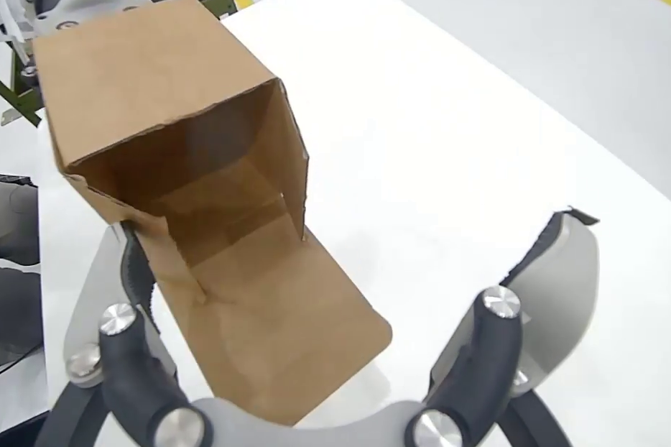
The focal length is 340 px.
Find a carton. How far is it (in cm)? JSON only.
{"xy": [230, 225], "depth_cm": 19.3}
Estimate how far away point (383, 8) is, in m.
0.51
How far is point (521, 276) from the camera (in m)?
0.08
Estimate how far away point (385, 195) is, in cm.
35.6
